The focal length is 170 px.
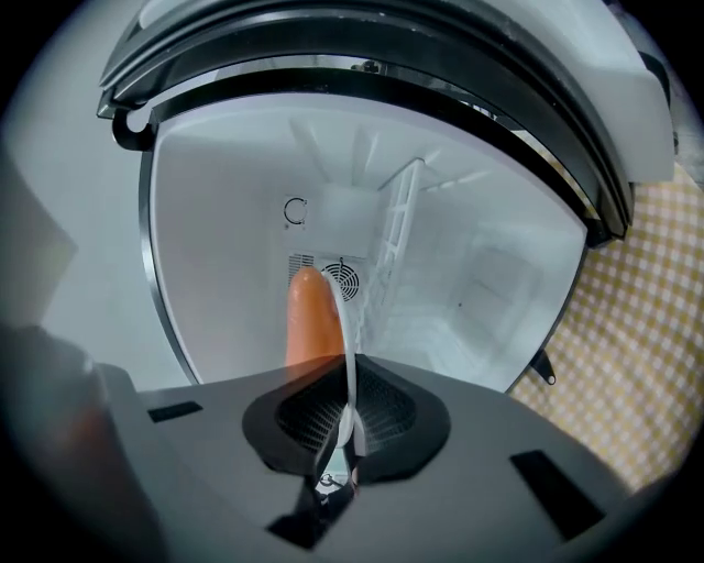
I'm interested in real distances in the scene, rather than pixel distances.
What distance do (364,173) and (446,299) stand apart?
0.288m

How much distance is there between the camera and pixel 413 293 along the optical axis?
1.025ft

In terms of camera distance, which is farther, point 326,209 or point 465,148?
point 326,209

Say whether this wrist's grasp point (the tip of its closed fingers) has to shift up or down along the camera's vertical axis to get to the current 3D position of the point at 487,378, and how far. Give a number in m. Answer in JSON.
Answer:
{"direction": "down", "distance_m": 0.105}

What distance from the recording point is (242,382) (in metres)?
0.062

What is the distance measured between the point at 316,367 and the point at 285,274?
239 millimetres

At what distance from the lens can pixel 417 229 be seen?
0.268 metres

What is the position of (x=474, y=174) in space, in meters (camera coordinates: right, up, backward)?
(0.088, 0.075, -0.094)

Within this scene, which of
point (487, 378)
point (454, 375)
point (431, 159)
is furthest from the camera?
point (454, 375)

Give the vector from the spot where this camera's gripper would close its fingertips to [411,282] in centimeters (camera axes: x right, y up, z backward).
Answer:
(11.7, 4.3, -19.8)

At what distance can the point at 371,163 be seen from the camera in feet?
0.419

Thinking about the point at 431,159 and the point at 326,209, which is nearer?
the point at 431,159

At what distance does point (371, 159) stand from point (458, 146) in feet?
0.233

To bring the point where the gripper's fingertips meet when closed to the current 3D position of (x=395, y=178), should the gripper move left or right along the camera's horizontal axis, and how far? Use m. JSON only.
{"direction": "right", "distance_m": 0.049}

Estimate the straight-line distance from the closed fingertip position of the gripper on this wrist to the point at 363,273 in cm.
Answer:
19.1

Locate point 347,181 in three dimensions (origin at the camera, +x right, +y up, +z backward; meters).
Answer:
(-0.009, 0.130, -0.209)

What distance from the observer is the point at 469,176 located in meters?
0.100

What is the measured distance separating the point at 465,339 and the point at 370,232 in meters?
0.261

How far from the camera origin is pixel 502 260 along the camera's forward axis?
20.4 cm

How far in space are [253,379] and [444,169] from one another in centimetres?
17.8

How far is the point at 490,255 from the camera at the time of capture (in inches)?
9.03

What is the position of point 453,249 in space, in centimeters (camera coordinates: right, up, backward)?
(18.6, 5.2, -28.1)

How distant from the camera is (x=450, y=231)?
26.9 cm

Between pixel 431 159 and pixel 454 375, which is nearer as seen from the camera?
pixel 431 159

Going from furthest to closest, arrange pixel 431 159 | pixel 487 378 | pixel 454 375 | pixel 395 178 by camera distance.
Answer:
pixel 454 375 > pixel 487 378 > pixel 395 178 > pixel 431 159

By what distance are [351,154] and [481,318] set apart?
29.9cm

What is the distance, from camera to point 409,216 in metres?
0.114
